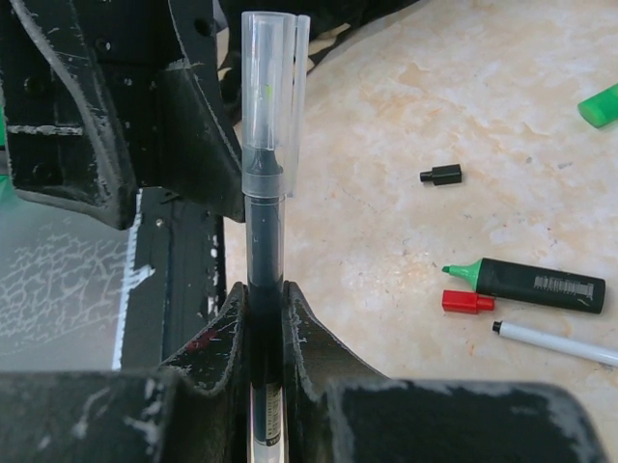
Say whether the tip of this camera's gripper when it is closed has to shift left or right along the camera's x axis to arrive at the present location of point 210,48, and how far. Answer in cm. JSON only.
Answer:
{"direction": "left", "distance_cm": 2.1}

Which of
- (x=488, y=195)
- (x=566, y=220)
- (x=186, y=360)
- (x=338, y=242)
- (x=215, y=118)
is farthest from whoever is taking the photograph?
(x=338, y=242)

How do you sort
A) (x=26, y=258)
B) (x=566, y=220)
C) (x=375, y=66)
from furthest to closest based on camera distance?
1. (x=26, y=258)
2. (x=375, y=66)
3. (x=566, y=220)

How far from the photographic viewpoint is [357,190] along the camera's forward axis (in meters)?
0.408

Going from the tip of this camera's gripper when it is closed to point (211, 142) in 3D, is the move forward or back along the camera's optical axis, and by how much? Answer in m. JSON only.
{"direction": "back", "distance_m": 0.024}

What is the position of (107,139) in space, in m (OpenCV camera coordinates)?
(-0.052, -0.024, 0.105)

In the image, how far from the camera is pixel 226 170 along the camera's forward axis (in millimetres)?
121

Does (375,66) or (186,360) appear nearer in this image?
(186,360)

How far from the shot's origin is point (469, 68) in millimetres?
428

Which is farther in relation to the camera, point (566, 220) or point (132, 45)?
point (566, 220)

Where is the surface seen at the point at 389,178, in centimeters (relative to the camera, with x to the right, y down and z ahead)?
(7.5, -4.9, 39.9)

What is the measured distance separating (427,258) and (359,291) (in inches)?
2.41

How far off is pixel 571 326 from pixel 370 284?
0.461 ft

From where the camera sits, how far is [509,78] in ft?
1.319

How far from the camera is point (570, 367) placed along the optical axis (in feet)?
0.879

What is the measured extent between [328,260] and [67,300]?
34.4 cm

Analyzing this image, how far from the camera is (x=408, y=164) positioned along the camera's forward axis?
0.399 m

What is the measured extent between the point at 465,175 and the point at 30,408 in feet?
1.236

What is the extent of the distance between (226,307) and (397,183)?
0.304 meters

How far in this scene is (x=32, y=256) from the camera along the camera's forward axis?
58.3 cm

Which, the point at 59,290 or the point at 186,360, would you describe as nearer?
the point at 186,360

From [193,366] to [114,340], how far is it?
1.347 feet

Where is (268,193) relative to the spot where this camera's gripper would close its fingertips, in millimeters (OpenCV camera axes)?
(4, -30, -51)

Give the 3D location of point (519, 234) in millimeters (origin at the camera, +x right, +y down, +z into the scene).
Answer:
(157, 3, 323)

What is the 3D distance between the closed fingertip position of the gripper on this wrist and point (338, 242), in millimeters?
242

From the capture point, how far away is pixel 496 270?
0.300 meters

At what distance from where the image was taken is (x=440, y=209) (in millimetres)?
360
